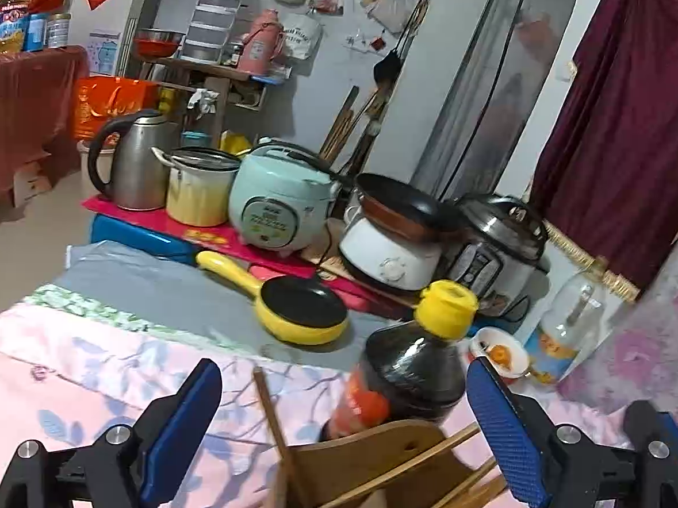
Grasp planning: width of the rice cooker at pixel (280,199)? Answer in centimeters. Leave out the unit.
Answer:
20
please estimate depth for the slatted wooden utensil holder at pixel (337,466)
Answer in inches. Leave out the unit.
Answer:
8
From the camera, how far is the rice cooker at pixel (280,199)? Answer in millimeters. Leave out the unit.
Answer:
662
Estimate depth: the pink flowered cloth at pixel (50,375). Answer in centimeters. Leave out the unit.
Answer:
29
